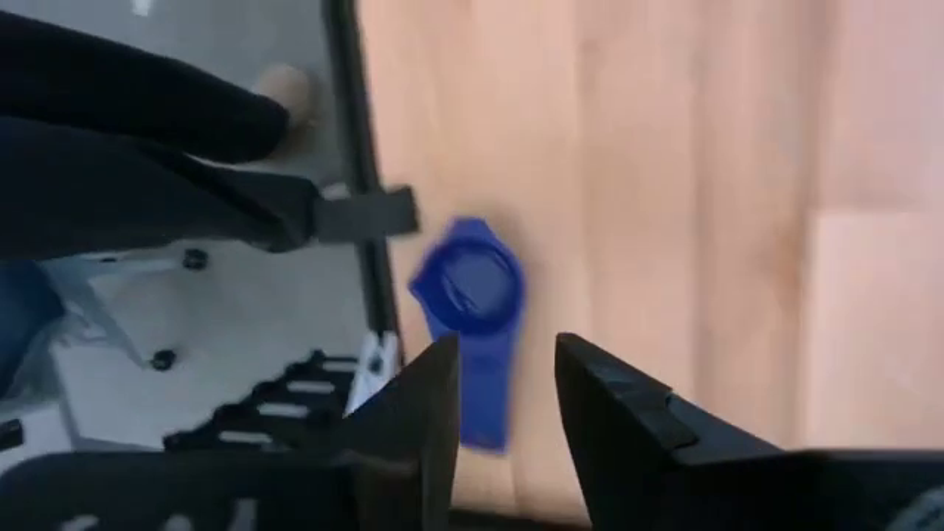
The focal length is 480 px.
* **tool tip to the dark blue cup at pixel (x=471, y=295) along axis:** 12.2 centimetres
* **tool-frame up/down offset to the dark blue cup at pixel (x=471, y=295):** Down by 4.1 centimetres
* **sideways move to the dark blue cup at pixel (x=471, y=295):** Left by 0.9 centimetres
